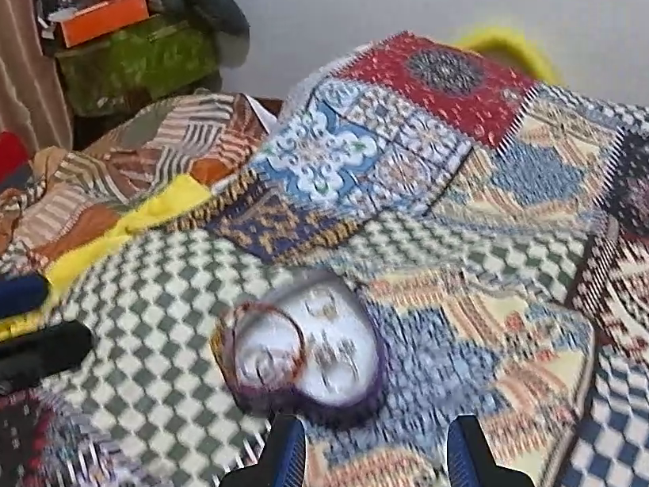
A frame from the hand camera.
<question>Tell me if the tray at (356,411) is wider than 2in. Return a boolean.</question>
<answer>true</answer>
<question>Which lies at a shorter distance from the camera: the tray at (356,411) or the green box at (132,64)?</question>
<answer>the tray</answer>
<question>The tray at (356,411) is how far from the green box at (132,64)?</question>
<answer>59.5in</answer>
